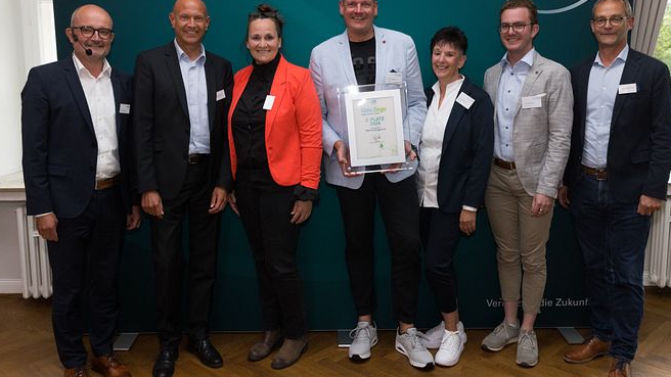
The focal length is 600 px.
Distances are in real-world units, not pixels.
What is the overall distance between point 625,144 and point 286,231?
1.63m

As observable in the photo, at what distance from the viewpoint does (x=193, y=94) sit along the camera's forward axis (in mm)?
2897

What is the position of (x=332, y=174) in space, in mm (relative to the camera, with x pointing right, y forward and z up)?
(-13, 3043, 73)

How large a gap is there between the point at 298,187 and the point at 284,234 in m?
0.25

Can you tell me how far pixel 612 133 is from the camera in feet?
9.07

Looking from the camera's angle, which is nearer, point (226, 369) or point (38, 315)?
point (226, 369)

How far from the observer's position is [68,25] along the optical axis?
3.25m

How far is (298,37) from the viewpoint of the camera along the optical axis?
3.28 meters

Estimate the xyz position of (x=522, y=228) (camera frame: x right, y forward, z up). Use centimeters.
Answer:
(96, 308, -20)

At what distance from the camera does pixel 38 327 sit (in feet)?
12.2

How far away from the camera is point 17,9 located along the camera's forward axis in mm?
4304

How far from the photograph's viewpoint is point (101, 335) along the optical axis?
9.86 ft

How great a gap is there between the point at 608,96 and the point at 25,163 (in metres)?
2.64

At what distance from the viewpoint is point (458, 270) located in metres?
3.50

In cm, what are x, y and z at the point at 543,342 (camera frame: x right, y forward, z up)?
(117, 339, -87)

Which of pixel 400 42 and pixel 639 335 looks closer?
pixel 400 42

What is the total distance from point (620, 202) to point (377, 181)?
114 centimetres

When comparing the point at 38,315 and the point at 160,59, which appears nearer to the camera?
the point at 160,59

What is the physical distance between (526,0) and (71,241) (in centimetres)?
240

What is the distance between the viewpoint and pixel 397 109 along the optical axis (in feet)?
9.47

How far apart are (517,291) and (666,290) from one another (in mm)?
1659
